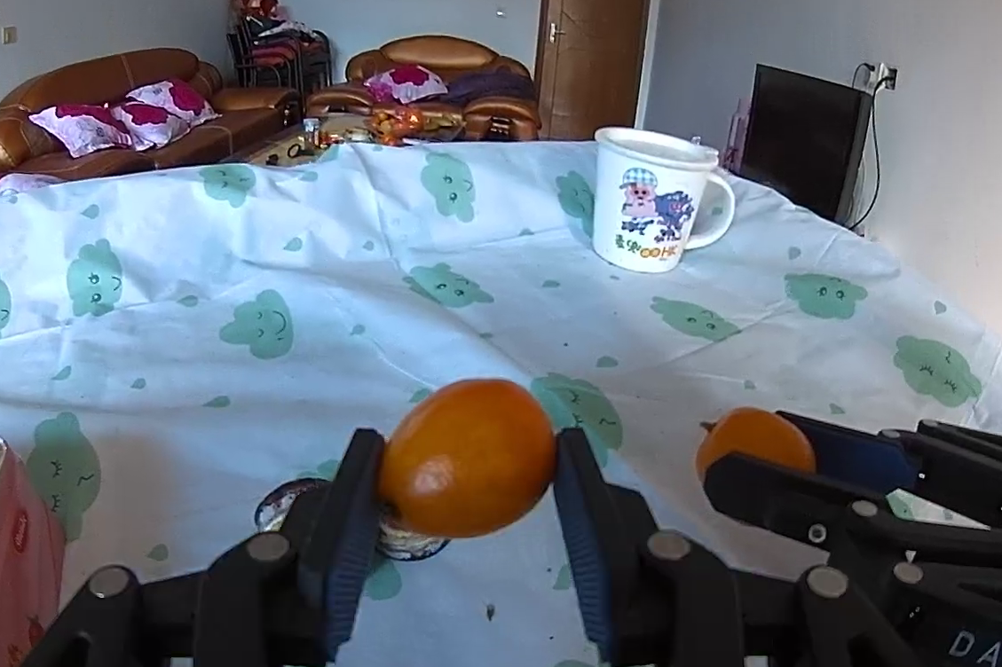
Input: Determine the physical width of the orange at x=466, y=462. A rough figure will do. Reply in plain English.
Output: That'd be about 0.04 meters.
